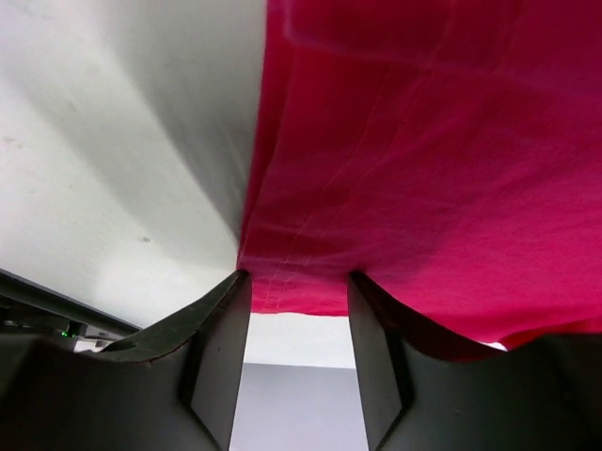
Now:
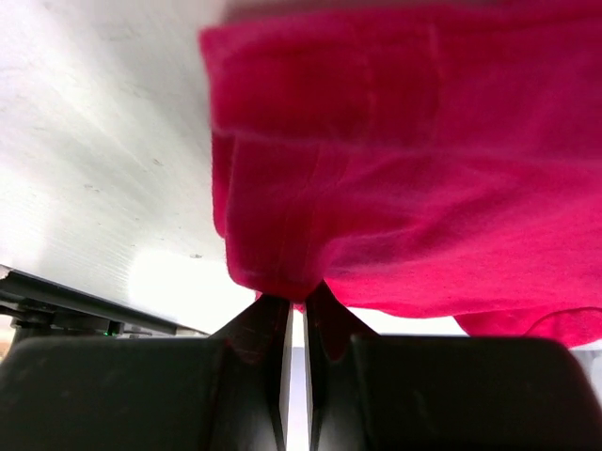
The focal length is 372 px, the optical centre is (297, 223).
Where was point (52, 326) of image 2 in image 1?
[7, 322]
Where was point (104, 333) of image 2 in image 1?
[63, 333]
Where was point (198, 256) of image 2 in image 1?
[146, 239]
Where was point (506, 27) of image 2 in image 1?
out of view
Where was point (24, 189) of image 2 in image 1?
out of view
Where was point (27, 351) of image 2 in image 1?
on the gripper
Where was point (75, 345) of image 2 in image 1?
on the gripper
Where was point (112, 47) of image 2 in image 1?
out of view
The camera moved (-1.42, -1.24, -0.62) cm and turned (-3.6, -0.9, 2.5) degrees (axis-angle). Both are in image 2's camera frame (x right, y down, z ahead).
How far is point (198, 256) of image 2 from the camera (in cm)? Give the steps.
In image 1: (146, 239)
Lens distortion: small
Without the rotation = (146, 239) rotated by (3.6, 0.9, -2.5) degrees = (153, 222)
Disparity in x = 153 - 198 = -45 px
Pixels from centre = 153 - 297 = -144 px
Depth = (focal length * move right - pixels from centre * move ahead) / disparity = (372 * (-1.42) - (-144) * (-0.62)) / (-45) = (-528.24 - 89.28) / (-45) = -617.52 / (-45) = 13.7 cm
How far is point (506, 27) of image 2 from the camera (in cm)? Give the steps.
In image 1: out of view, so can't triangulate
Depth ~ 4.6 cm
